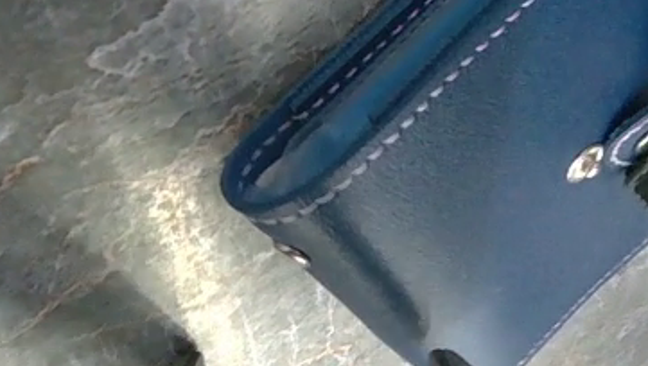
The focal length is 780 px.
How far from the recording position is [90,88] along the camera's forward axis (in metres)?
0.100

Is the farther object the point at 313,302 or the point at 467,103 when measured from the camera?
the point at 313,302

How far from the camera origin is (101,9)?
0.307 feet

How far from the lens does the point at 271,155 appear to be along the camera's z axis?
0.378 ft

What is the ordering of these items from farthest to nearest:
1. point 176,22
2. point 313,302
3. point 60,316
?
point 313,302
point 60,316
point 176,22

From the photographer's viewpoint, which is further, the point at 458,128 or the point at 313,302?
the point at 313,302

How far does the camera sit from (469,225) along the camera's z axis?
0.440 feet

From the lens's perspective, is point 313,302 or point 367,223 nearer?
point 367,223

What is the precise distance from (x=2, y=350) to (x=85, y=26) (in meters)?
0.056

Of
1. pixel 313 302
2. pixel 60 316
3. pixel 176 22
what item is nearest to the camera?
pixel 176 22

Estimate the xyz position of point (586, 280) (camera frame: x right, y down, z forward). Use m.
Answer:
(0.058, 0.022, 0.170)

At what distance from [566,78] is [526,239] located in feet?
0.111

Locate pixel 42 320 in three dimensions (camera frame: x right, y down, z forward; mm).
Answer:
(-44, 21, 120)

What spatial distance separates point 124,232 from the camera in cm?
11.7

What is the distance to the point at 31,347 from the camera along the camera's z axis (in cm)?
12.2

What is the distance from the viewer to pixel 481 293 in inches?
5.83

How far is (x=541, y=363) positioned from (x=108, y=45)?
0.190 meters

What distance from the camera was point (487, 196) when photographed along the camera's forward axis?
0.132 metres

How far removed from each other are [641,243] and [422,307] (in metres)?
0.065

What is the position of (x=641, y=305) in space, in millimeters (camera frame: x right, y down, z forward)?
(106, 41, 256)

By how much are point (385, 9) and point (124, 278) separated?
0.189 feet

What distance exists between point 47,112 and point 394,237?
2.18 inches

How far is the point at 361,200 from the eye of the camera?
0.115 metres
